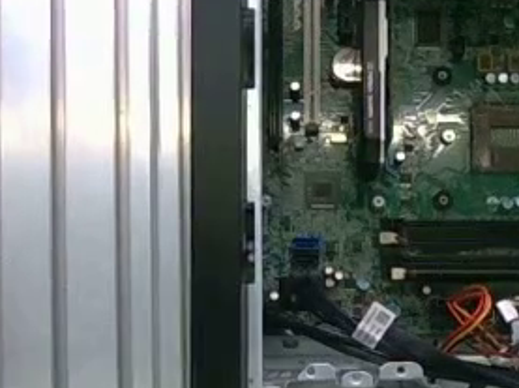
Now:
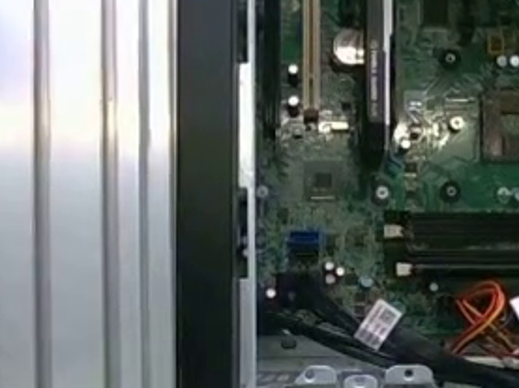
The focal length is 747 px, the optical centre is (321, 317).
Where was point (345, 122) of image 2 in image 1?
[344, 135]
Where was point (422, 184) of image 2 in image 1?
[416, 193]
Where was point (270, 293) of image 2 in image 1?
[273, 295]
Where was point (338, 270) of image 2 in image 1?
[337, 275]
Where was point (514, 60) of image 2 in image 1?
[502, 77]
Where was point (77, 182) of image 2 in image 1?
[92, 190]
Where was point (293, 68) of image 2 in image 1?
[295, 85]
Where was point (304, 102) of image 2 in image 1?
[305, 116]
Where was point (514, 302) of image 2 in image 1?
[500, 304]
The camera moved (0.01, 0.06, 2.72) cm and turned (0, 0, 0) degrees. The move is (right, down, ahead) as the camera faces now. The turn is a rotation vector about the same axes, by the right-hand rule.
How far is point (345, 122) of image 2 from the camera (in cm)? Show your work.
Match in image 1: (344, 135)
Lens distortion: small
Without the rotation = (344, 135) rotated by (0, 0, 0) degrees = (344, 135)
Disparity in y = 135 - 122 = 13 px
Pixels from centre = 135 - 317 = -182 px
Depth = (focal length × move down - pixels from centre × move ahead) / disparity = (747 × 0.06 - (-182) × 2.72) / 13 = (44.82 - (-495.04)) / 13 = 539.86 / 13 = 41.5 cm
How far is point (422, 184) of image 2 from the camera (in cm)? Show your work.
Match in image 1: (416, 193)
Lens distortion: small
Without the rotation = (416, 193) rotated by (0, 0, 0) degrees = (416, 193)
Disparity in y = 193 - 184 = 9 px, too small to triangulate
Depth ≈ 41.5 cm
